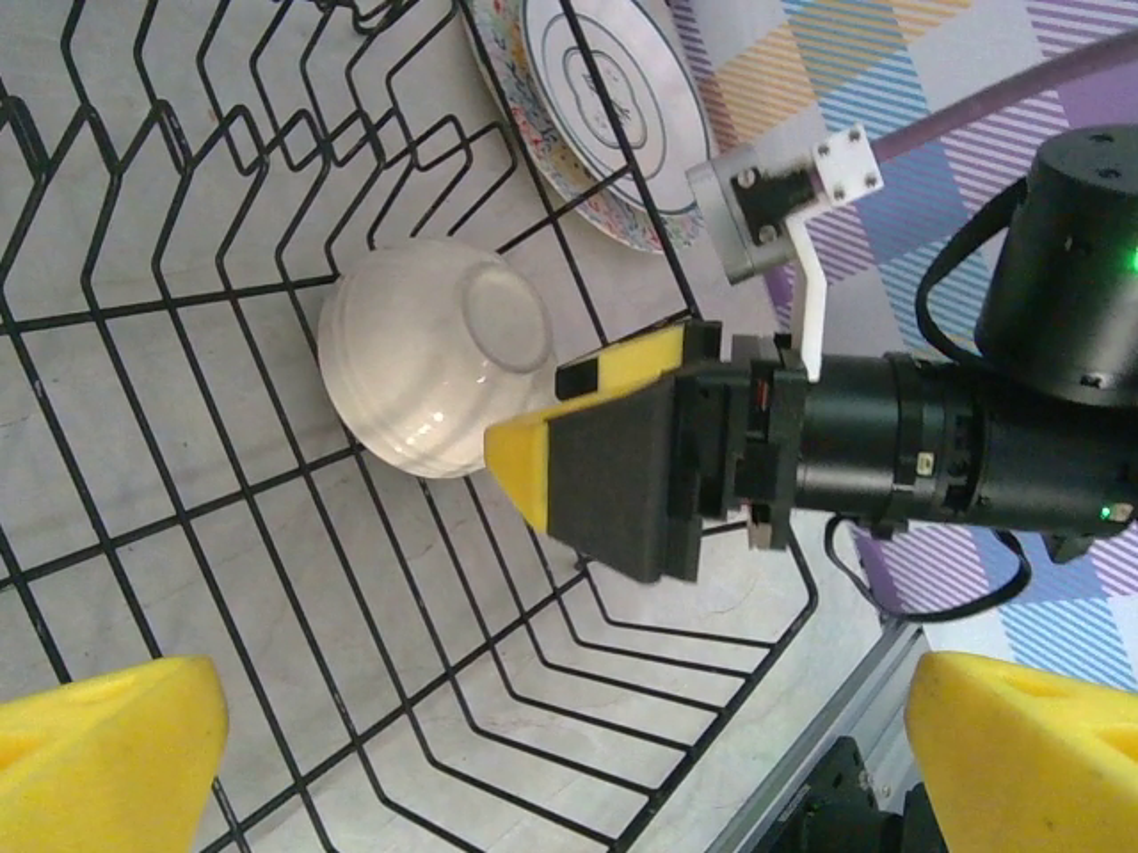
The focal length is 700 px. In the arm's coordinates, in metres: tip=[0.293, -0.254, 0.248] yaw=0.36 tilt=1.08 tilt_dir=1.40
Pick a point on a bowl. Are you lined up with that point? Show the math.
Bowl: pixel (436, 382)
Where the gripper would land if it went straight down: (121, 716)
Error right in the image ~ 0.067 m
Error up in the image ~ 0.124 m
Image right, in the arm's axes = (cos(yaw), sin(yaw)) = (cos(0.36), sin(0.36)) = (0.936, 0.352)
Image up, in the arm's axes = (-sin(yaw), cos(yaw)) = (-0.352, 0.936)
Move = error right * image right + error up * image up = 0.067 * (0.936, 0.352) + 0.124 * (-0.352, 0.936) = (0.019, 0.140) m
Target = tip + move = (0.293, -0.254) + (0.019, 0.140) = (0.312, -0.114) m
Length of the move = sqrt(0.019**2 + 0.140**2) = 0.141 m
Lined up (within 0.02 m)? 0.141 >= 0.02, so no
